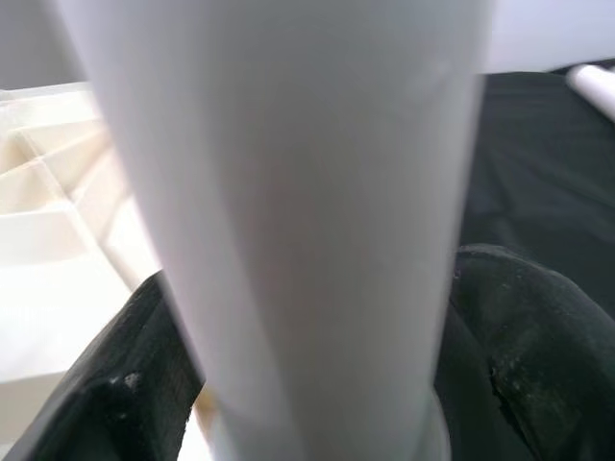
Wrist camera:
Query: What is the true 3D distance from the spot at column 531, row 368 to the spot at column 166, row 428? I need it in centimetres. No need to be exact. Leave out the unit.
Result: 6
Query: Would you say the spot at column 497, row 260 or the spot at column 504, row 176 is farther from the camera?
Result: spot at column 504, row 176
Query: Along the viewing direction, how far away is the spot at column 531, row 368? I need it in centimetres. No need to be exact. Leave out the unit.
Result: 6
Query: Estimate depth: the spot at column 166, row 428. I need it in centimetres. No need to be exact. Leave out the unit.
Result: 6
